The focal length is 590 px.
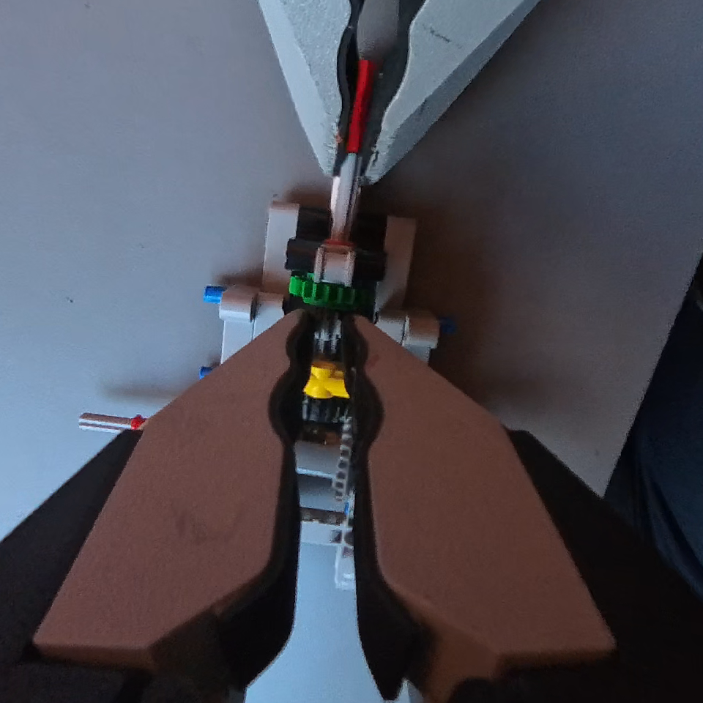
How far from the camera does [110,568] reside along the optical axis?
2.78 inches

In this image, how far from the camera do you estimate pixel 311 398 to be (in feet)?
0.50

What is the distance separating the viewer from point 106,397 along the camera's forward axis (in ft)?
0.58

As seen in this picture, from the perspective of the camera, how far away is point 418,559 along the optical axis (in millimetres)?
73

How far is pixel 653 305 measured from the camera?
0.18 m

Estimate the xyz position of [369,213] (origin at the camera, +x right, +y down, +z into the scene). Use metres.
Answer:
(0.005, -0.037, 0.162)

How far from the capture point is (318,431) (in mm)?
160

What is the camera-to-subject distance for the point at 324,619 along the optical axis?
20.0cm

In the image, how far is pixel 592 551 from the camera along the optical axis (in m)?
0.07

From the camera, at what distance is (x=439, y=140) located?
168mm
